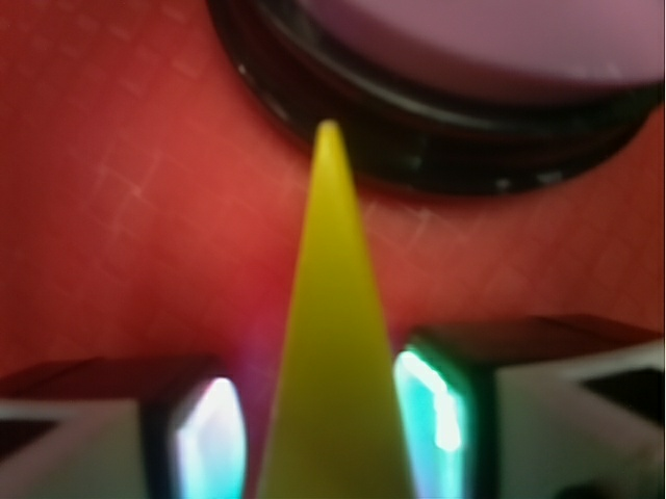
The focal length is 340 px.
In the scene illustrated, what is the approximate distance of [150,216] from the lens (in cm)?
7.7

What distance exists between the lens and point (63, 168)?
7.8cm

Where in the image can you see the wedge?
(331, 343)

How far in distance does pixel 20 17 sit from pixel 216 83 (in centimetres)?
5.9

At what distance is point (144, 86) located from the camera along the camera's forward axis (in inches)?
3.03

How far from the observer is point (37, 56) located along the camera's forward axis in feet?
0.251

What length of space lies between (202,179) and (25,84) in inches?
2.08

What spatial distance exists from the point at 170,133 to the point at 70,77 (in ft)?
0.098

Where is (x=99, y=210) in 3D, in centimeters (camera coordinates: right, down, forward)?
(-5.1, -1.0, 7.8)

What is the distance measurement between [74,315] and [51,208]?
0.026 metres

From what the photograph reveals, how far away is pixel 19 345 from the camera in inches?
3.07

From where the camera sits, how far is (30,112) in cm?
7.7

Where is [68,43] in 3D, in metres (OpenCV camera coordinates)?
(-0.061, -0.052, 0.076)

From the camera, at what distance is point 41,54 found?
0.077 metres

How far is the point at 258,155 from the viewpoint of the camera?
0.076 meters
